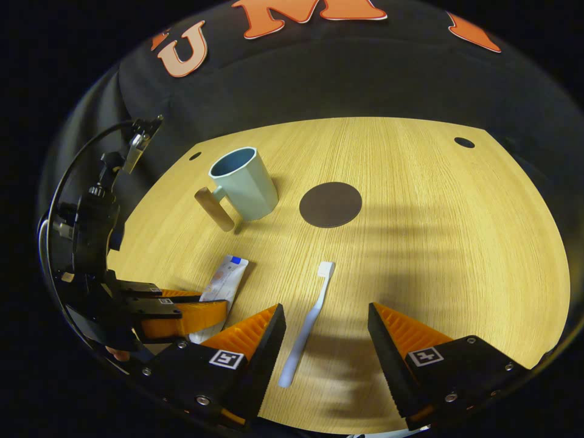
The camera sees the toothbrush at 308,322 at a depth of 5.8 inches.
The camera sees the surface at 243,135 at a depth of 21.4 inches.
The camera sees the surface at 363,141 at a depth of 13.1 inches.
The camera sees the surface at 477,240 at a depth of 5.5 inches.
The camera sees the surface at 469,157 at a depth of 9.1 inches.
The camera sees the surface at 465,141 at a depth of 10.4 inches.
